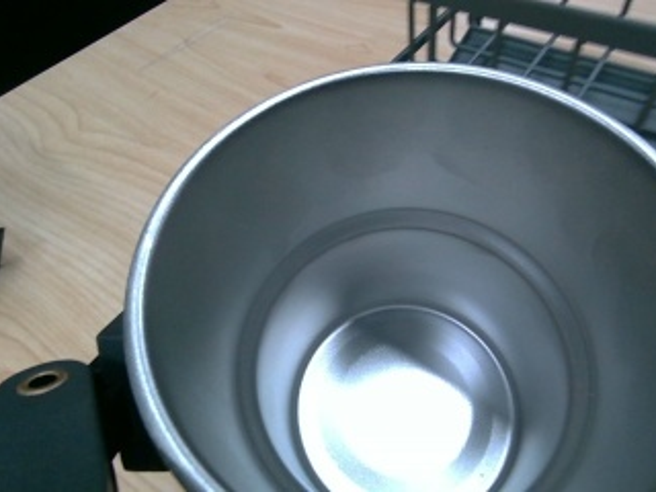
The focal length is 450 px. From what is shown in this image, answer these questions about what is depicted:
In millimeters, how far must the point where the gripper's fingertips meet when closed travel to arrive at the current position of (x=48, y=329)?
183

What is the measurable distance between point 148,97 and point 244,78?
6.7 centimetres

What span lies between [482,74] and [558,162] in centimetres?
1.8

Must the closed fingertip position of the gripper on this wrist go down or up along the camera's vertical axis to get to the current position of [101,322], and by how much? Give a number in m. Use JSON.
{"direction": "down", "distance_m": 0.029}

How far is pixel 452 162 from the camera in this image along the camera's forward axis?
0.261 feet

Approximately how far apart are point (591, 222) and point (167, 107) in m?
0.29

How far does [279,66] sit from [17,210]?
0.605ft

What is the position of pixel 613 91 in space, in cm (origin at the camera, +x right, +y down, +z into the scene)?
(16.9, -9.2, 24.9)

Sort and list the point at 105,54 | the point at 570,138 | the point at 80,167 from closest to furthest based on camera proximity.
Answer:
1. the point at 570,138
2. the point at 80,167
3. the point at 105,54

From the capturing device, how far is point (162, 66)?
33.8 centimetres

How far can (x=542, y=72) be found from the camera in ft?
0.87

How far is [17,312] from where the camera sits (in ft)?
0.74

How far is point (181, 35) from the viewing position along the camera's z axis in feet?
1.19

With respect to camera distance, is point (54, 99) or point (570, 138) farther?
point (54, 99)

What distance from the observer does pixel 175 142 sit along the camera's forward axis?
0.28m

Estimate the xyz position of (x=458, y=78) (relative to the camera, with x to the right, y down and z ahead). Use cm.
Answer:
(2.0, -2.6, 6.8)

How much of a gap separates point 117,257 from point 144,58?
0.622 ft

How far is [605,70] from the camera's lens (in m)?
0.26

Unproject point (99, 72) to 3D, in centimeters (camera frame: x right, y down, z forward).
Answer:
(-16.9, -12.9, 34.5)

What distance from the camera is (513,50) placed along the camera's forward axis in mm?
282

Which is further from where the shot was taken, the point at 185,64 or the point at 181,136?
the point at 185,64

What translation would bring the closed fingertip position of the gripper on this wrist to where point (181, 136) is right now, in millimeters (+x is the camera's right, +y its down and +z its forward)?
(-109, -75, 174)

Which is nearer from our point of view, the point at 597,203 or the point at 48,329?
the point at 597,203

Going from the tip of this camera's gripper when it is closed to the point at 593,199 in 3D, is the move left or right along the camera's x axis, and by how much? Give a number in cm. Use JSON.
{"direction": "right", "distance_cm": 2.2}

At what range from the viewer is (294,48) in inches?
12.86

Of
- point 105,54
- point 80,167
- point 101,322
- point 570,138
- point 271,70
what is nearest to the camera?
point 570,138

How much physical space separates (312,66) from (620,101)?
0.641 ft
